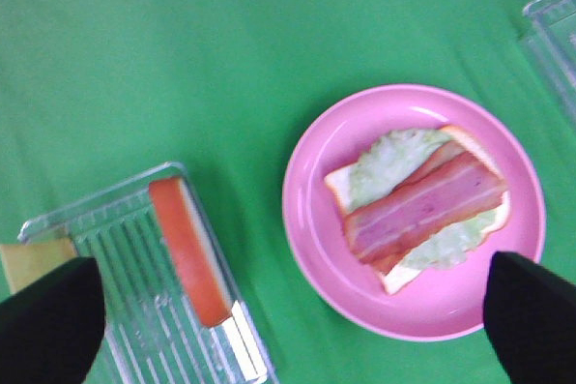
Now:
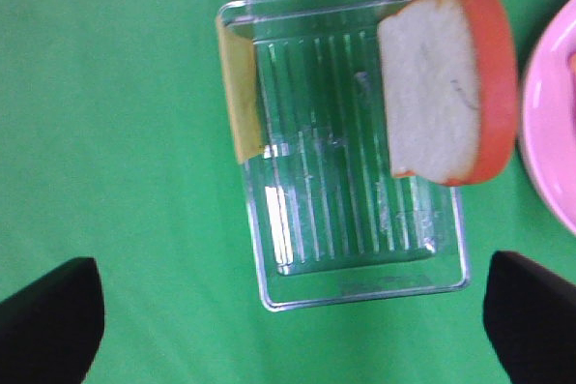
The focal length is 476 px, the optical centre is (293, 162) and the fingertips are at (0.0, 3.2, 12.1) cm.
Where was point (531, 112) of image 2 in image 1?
[299, 233]
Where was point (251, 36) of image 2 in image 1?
[67, 234]
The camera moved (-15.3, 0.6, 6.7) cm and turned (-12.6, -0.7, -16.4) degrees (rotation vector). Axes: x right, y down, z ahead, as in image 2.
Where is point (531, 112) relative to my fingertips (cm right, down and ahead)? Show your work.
Match in image 1: (299, 233)
Lens distortion: small
Without the rotation = (299, 233) rotated by (12.6, 0.7, 16.4) degrees = (299, 129)
Disparity in x = 299 - 531 = -232 px
Pixels from centre = 299 - 293 = 6 px
Depth = (focal length · move right - pixels from centre · move ahead) / disparity = (476 · (-15.3) - 6 · 6.7) / (-232) = (-7282.8 - 40.2) / (-232) = -7323 / (-232) = 31.6 cm
Right of the camera ≈ 15.6 cm
Down from the camera ≈ -3.3 cm
From the fingertips = (right, down, depth) - fingertips = (15.6, -3.3, 31.6) - (0.0, 3.2, 12.1) = (15.6, -6.5, 19.5) cm
Is that point where the fingertips would close? no
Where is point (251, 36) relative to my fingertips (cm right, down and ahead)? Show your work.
Match in image 1: (67, 234)
Lens distortion: small
Without the rotation = (67, 234) rotated by (12.6, 0.7, 16.4) degrees = (77, 64)
Disparity in x = 77 - 251 = -174 px
Pixels from centre = 77 - 293 = -216 px
Depth = (focal length · move right - pixels from centre · move ahead) / disparity = (476 · (-15.3) - (-216) · 6.7) / (-174) = (-7282.8 - (-1447.2)) / (-174) = -5835.6 / (-174) = 33.5 cm
Right of the camera = (x - centre x) · depth / focal length = (251 - 293) · 33.5 / 476 = -3.0 cm
Down from the camera = (y - centre y) · depth / focal length = (36 - 162) · 33.5 / 476 = -8.9 cm
From the fingertips = (right, down, depth) - fingertips = (-3.0, -8.9, 33.5) - (0.0, 3.2, 12.1) = (-3.0, -12.1, 21.4) cm
Is that point where the fingertips would close? no
